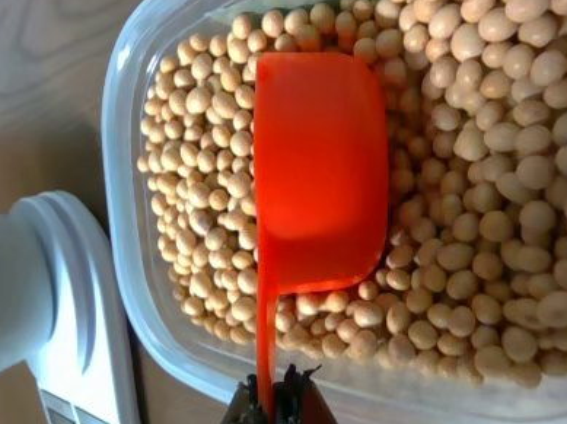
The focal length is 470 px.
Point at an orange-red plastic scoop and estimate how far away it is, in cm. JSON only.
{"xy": [321, 133], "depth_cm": 9.9}
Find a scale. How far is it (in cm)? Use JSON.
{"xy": [82, 363], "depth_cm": 31.3}
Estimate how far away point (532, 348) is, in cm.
9.0
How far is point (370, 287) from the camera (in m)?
0.117
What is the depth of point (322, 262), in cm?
10.1
